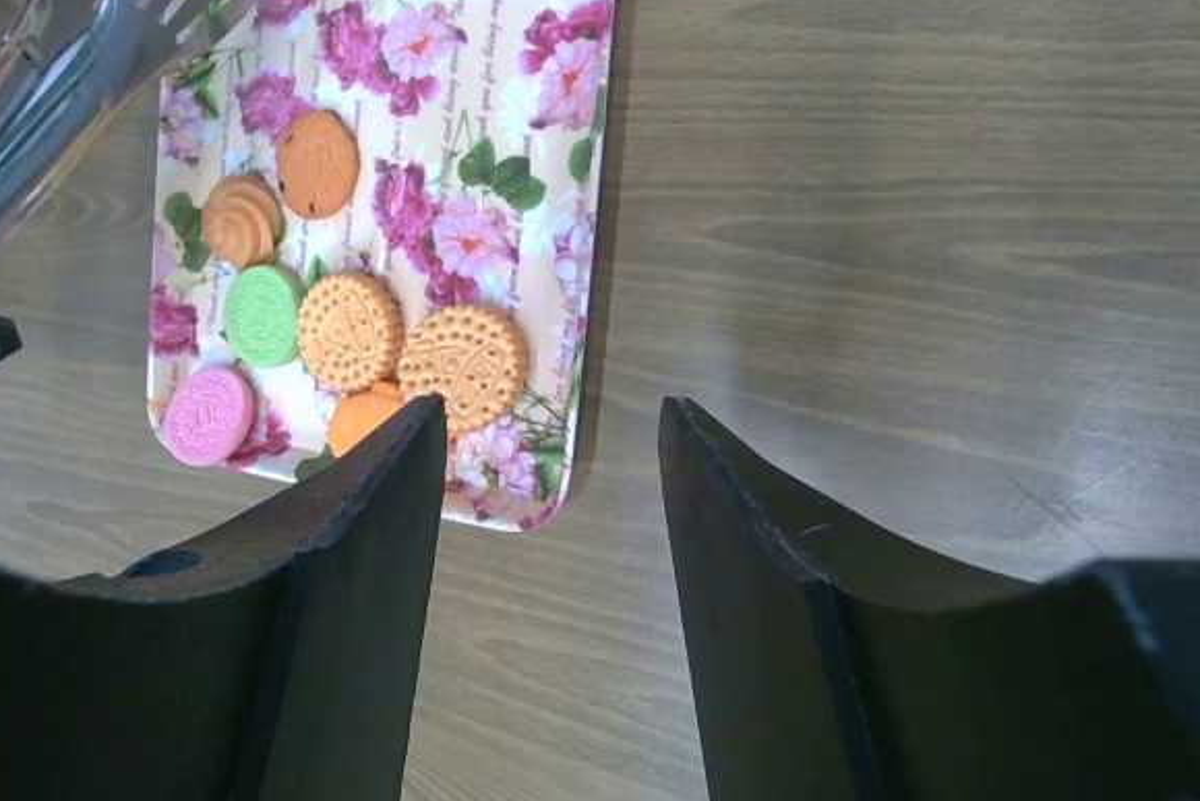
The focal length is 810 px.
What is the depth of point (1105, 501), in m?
0.228
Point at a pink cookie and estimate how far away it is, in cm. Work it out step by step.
Pixel: (212, 408)
Opposite edges: (172, 454), (245, 381)
Apparent size = √((245 - 172)² + (454 - 381)²) = 103 px
Physical size ≈ 4.6 cm
Depth = focal length · physical size / apparent size = 810 · 4.6 / 103 = 36.2 cm
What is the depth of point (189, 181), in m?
0.367
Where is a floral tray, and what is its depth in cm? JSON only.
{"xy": [454, 32], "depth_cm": 30.6}
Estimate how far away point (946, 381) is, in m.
0.244
